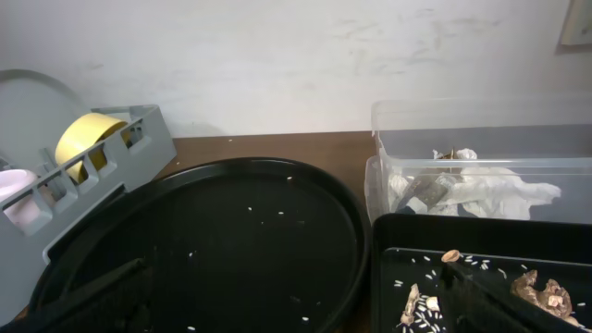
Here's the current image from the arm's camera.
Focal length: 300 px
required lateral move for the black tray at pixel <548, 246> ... Right
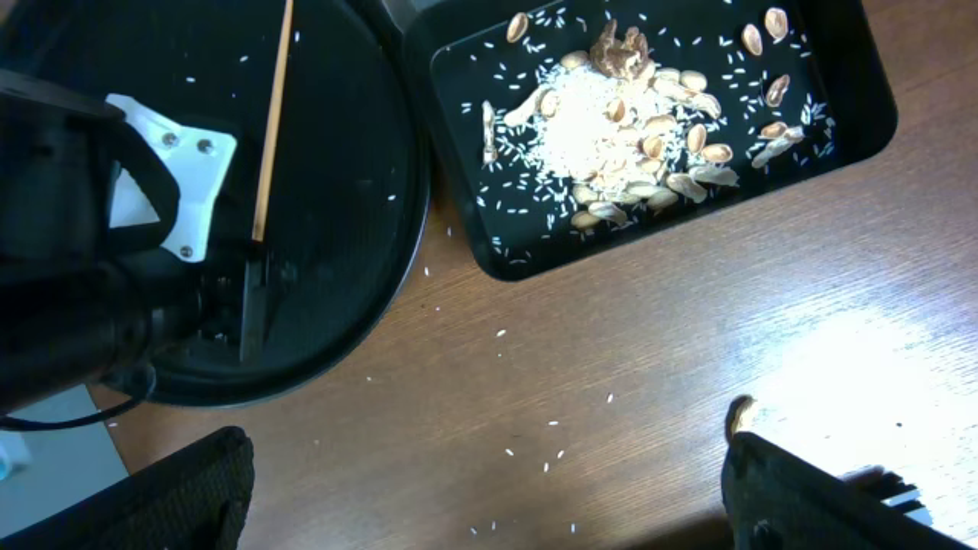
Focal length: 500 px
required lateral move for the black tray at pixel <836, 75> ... Right
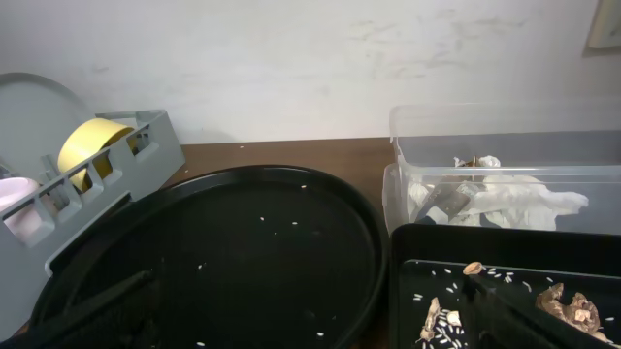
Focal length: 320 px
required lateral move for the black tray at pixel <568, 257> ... Right
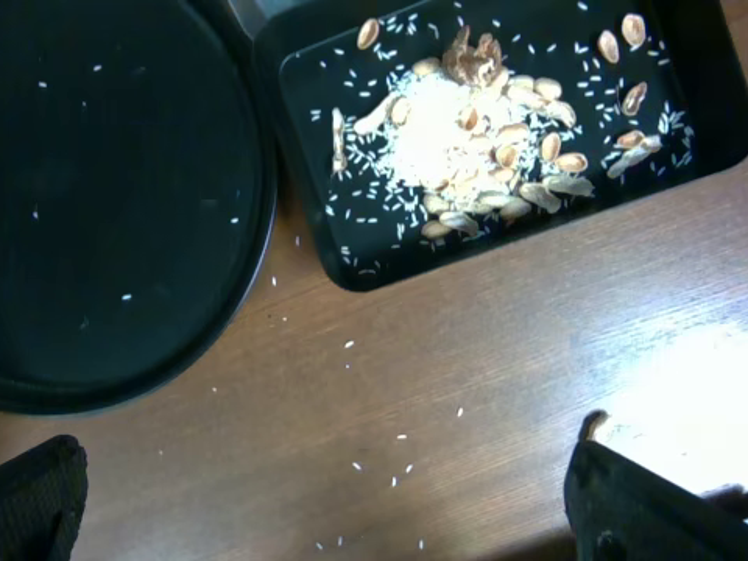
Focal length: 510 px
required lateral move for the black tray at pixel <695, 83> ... Right
